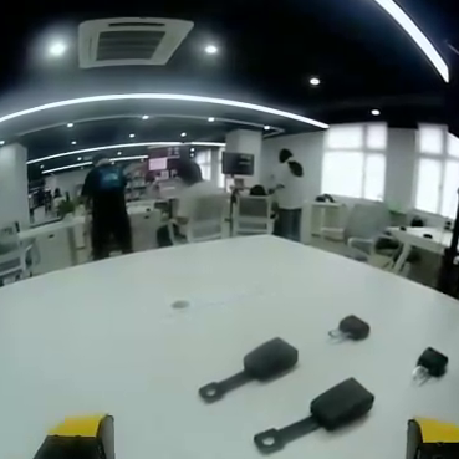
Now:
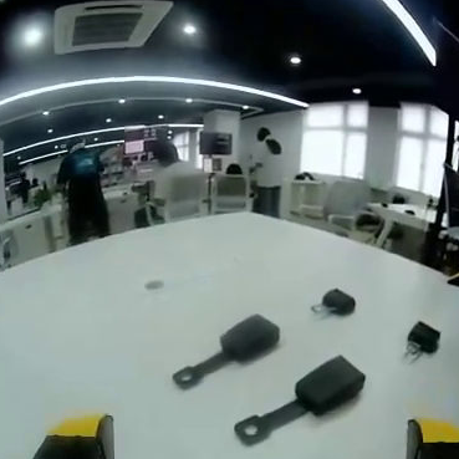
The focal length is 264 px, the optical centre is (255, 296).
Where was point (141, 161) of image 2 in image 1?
[164, 177]
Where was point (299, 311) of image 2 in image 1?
[316, 335]
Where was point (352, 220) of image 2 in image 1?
[371, 244]
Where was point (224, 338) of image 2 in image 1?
[246, 359]
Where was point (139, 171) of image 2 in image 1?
[163, 187]
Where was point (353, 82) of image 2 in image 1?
[371, 104]
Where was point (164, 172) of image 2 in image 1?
[187, 191]
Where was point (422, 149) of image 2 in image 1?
[440, 171]
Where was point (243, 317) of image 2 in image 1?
[264, 340]
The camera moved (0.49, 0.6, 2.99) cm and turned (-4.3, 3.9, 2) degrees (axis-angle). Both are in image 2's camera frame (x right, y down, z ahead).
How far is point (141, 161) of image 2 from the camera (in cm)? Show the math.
In image 1: (164, 177)
Lens distortion: too large to triangulate
Estimated depth ≈ 287.4 cm
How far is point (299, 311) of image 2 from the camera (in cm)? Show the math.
In image 1: (316, 335)
Lens distortion: small
With the camera's turn undone = (316, 335) rotated by (4.3, -3.9, -2) degrees = (298, 313)
Disparity in y = 313 − 311 = 2 px, too small to triangulate
Estimated depth ≈ 45.5 cm
